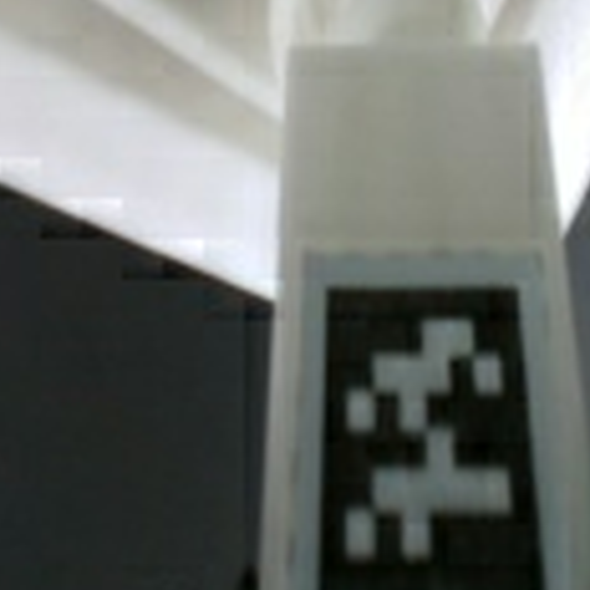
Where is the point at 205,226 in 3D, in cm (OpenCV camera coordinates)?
(-1.7, -0.7, 15.5)

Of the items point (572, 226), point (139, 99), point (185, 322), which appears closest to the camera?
point (139, 99)

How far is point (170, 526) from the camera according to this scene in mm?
258

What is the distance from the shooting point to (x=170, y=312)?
0.695 feet

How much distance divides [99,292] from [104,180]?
2.42 inches

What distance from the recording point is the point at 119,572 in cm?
27.2

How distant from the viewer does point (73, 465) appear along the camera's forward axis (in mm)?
246

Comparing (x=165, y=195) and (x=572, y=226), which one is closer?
(x=165, y=195)

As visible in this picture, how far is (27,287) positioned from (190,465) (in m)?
0.06

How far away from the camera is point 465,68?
0.291 feet

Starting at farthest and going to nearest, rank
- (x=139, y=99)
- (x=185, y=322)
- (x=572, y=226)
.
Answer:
(x=185, y=322) > (x=572, y=226) > (x=139, y=99)

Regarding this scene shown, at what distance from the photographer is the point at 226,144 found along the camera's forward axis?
0.482ft

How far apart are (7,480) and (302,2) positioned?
0.16 m

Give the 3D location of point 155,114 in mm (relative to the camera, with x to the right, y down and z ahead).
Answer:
(-25, -18, 145)

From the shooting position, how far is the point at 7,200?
0.651 ft

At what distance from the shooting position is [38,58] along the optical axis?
14.1 centimetres

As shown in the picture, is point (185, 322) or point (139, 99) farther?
point (185, 322)

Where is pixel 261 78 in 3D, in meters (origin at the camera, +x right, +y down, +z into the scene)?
(-0.006, -0.022, 0.143)

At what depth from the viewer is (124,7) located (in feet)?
0.46

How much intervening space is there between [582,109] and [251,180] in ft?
0.20

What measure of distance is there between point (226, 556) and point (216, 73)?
0.14m

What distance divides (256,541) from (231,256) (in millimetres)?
112
